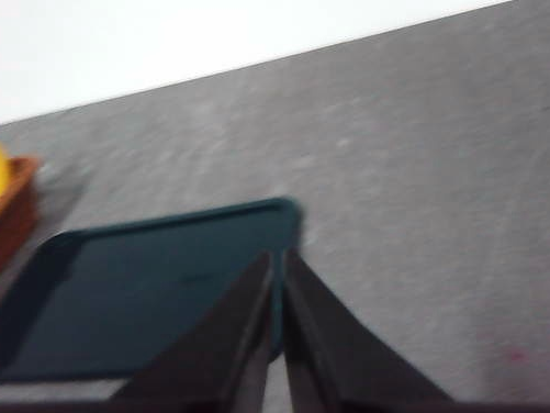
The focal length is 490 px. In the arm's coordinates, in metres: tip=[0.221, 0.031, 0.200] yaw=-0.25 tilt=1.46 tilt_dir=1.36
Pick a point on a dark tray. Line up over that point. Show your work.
Dark tray: pixel (122, 291)
Spot straight below the gripper: below the picture
Gap right in the picture ≈ -0.189 m
Gap up in the picture ≈ 0.210 m
Picture right, in the arm's axes = (cos(yaw), sin(yaw)) = (cos(-0.25), sin(-0.25)) = (0.969, -0.247)
Picture up, in the arm's axes = (-sin(yaw), cos(yaw)) = (0.247, 0.969)
Move = gap right × picture right + gap up × picture up = -0.189 × (0.969, -0.247) + 0.210 × (0.247, 0.969) = (-0.131, 0.250) m
New position = tip + move = (0.221, 0.031) + (-0.131, 0.250) = (0.090, 0.281) m
Distance to move = √((-0.131)² + 0.250²) = 0.282 m
Already lined up (within 0.02 m)? 0.282 ≥ 0.02, so no
